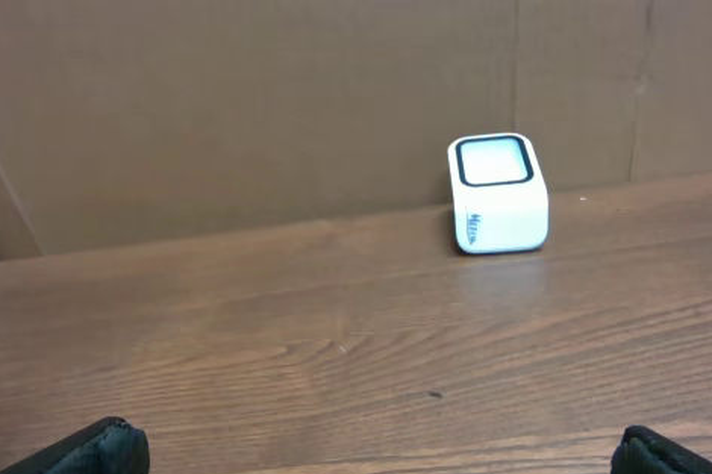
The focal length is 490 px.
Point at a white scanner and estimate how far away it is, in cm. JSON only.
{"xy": [500, 197], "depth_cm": 47.4}
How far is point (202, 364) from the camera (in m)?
0.398
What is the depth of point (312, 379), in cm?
36.8
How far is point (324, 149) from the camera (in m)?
0.609
